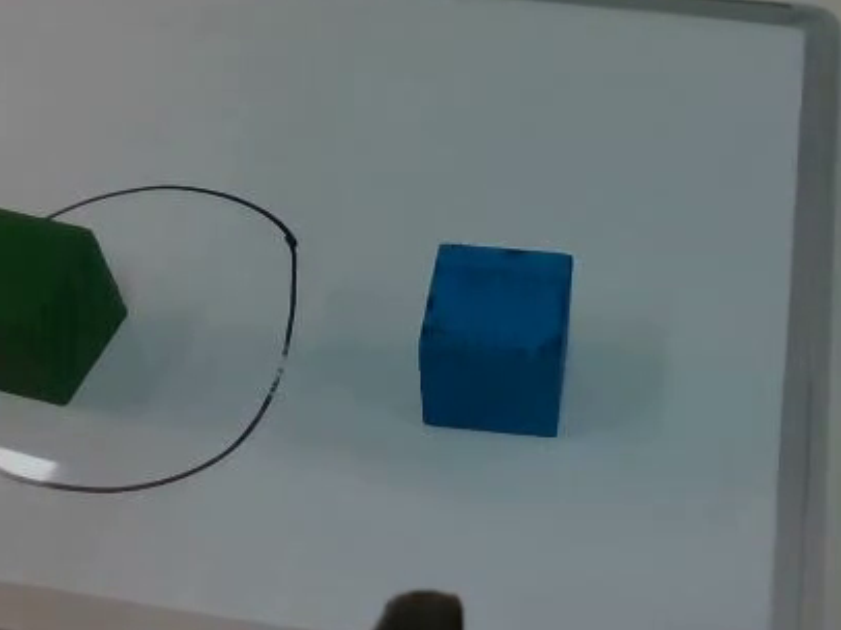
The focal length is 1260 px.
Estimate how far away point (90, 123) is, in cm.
59.2
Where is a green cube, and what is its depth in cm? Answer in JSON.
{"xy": [15, 305], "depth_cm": 44.8}
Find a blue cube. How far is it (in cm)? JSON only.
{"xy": [494, 338], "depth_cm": 43.5}
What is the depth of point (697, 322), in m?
0.508
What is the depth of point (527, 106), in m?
0.597
